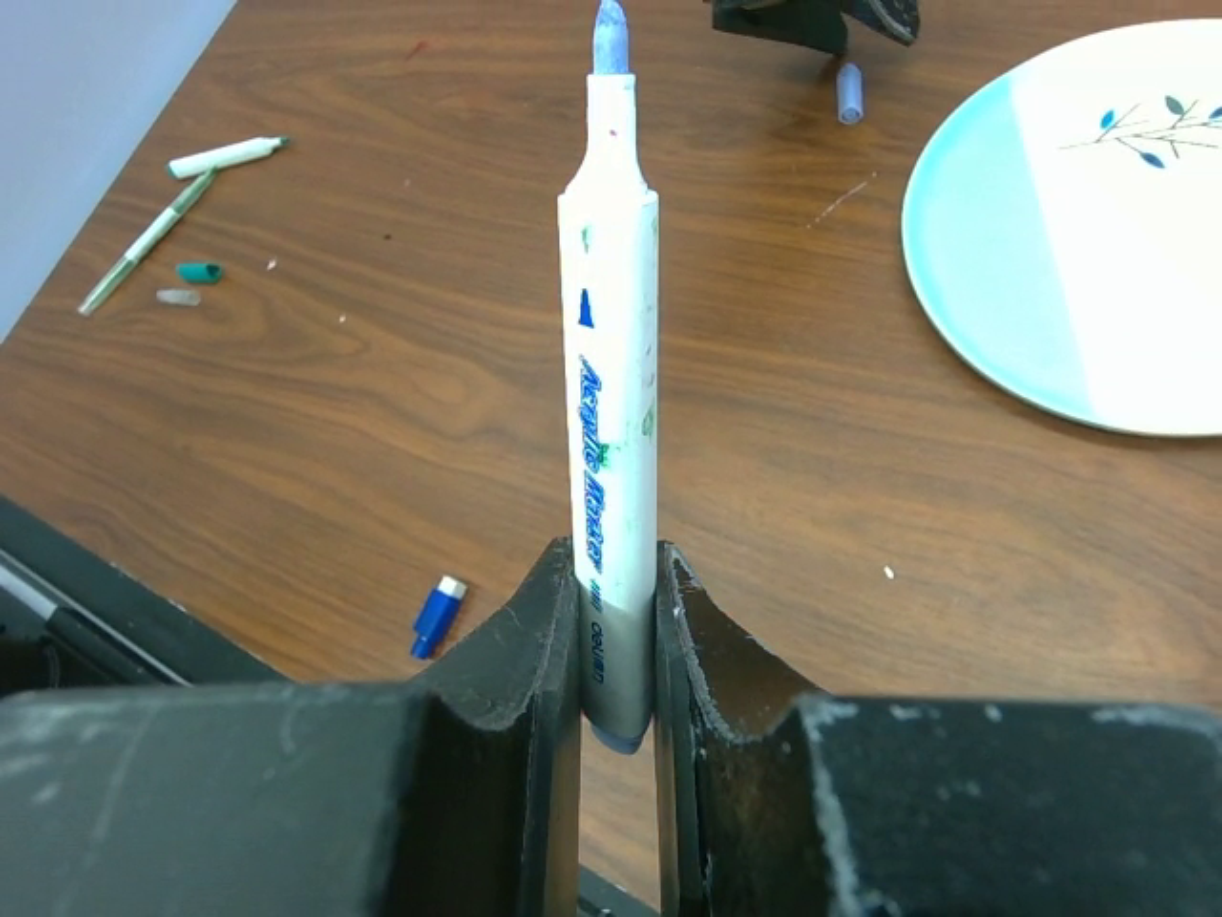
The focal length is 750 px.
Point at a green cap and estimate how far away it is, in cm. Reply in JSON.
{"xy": [197, 272], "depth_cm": 51.5}
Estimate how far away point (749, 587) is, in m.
0.329
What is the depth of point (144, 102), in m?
0.627
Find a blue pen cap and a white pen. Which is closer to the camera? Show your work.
Blue pen cap: pixel (443, 602), depth ~ 35.9 cm
White pen: pixel (608, 205), depth ~ 8.7 cm
Comparison: 8.7 < 35.9
Closer to the camera: white pen
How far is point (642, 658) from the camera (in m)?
0.118
